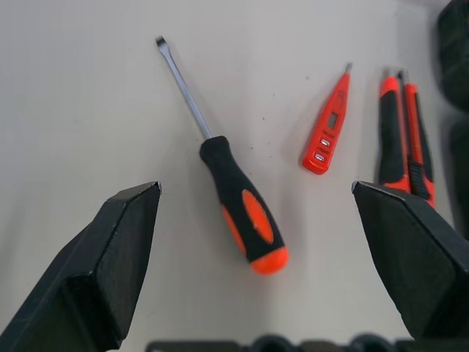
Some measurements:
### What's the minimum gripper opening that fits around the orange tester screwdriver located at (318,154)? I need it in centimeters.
1.6 cm.

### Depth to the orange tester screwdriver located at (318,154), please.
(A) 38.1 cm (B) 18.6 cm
(B)

